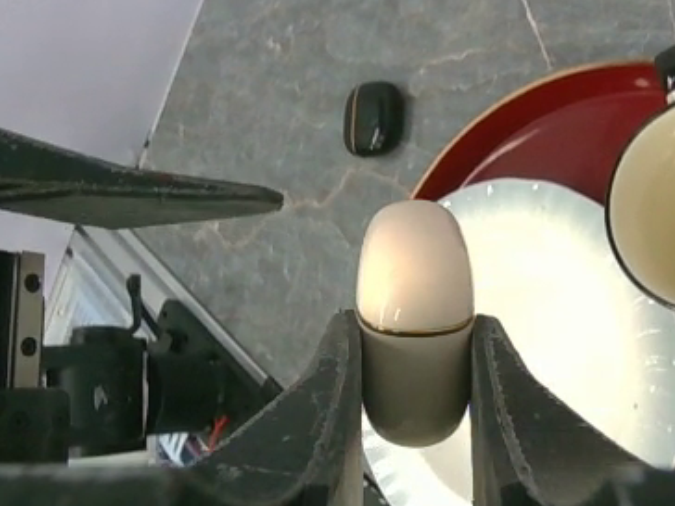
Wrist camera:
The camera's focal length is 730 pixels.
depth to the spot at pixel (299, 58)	59.1 cm
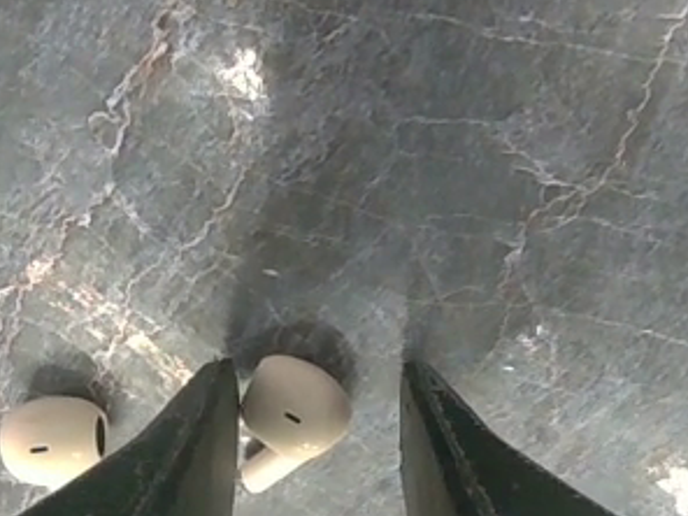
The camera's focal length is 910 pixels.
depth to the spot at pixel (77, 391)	16.1 cm
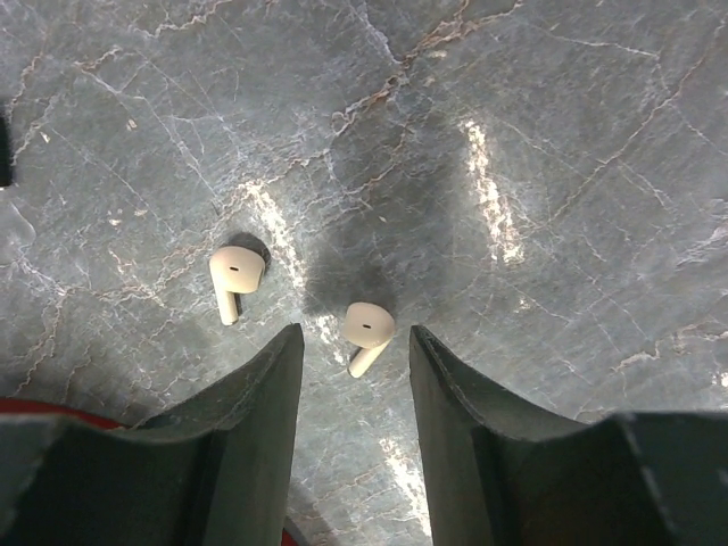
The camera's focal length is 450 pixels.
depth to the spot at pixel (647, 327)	15.3 cm
